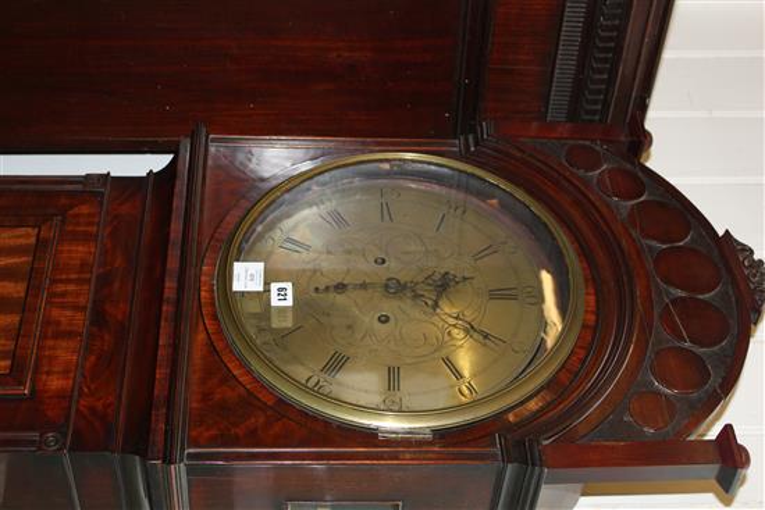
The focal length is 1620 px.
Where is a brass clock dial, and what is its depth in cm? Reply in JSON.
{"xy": [402, 291], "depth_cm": 159.4}
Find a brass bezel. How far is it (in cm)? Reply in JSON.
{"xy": [399, 417], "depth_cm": 148.9}
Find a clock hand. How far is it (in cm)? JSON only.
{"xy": [459, 321], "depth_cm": 157.2}
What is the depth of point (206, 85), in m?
1.673
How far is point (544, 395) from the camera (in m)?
1.518
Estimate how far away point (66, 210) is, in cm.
163.9
